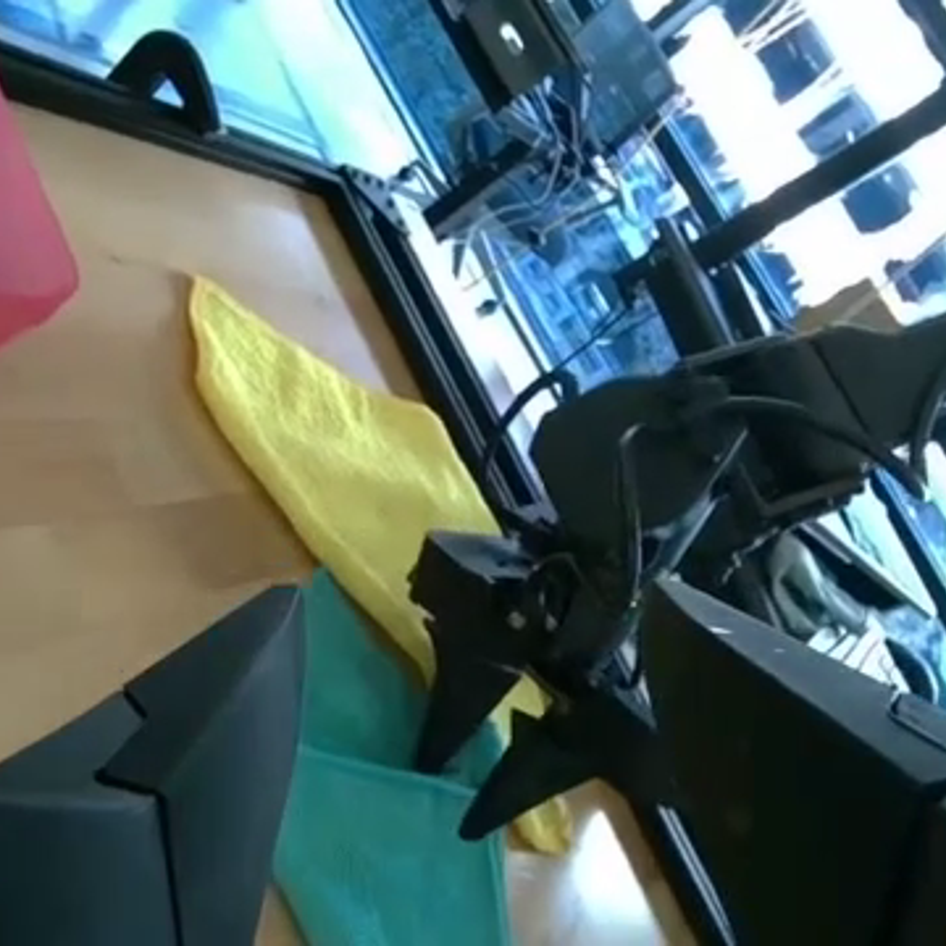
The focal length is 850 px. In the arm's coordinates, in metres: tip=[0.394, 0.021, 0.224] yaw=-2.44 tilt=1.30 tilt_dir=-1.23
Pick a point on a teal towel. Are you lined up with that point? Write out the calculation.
Teal towel: pixel (390, 884)
Going straight down, the gripper lands: left of the picture
Offset right in the picture: about 0.240 m
Offset up in the picture: about 0.078 m
Picture right, in the arm's axes = (cos(yaw), sin(yaw)) = (cos(-2.44), sin(-2.44)) = (-0.764, -0.645)
Picture up, in the arm's axes = (-sin(yaw), cos(yaw)) = (0.645, -0.764)
Move = offset right * picture right + offset up * picture up = 0.240 * (-0.764, -0.645) + 0.078 * (0.645, -0.764) = (-0.133, -0.214) m
New position = tip + move = (0.394, 0.021) + (-0.133, -0.214) = (0.261, -0.193) m
Distance to move = sqrt((-0.133)^2 + (-0.214)^2) = 0.252 m
Lined up (within 0.02 m)? 0.252 >= 0.02, so no
